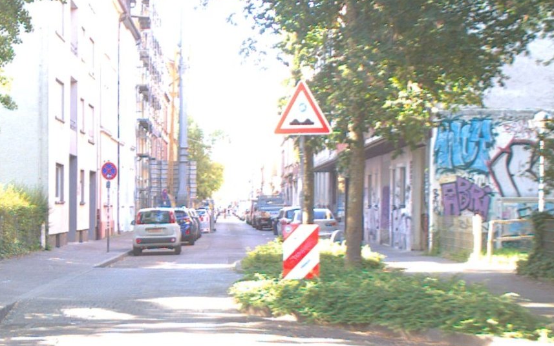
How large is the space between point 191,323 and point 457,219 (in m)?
16.6

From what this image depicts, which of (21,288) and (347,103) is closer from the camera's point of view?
(347,103)

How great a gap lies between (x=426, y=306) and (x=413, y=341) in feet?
1.61

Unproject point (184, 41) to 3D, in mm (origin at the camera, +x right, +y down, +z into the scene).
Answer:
(-5922, -8064, 67148)

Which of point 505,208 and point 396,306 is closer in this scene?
point 396,306

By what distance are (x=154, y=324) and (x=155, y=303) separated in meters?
1.99

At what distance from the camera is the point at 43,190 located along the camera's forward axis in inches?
1318

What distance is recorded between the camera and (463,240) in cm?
2891

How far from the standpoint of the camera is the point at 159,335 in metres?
12.9

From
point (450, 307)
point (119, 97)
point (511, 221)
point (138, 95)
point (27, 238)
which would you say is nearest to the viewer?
point (450, 307)

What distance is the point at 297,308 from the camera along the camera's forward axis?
14493 mm

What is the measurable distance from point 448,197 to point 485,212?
1.14 m

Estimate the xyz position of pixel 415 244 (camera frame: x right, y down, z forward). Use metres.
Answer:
(4.58, 2.27, 35.26)

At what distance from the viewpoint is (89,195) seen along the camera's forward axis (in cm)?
4334

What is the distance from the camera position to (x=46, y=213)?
32.9m

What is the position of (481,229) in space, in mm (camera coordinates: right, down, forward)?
(5140, 1371, 27100)

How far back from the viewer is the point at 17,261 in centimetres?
2603

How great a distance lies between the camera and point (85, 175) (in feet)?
139

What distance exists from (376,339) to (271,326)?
1578mm

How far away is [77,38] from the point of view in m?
40.6

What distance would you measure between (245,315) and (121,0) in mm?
39227

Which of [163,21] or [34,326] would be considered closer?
[34,326]

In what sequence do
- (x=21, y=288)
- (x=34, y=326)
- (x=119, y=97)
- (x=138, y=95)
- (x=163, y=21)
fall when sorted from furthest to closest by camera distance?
(x=163, y=21)
(x=138, y=95)
(x=119, y=97)
(x=21, y=288)
(x=34, y=326)
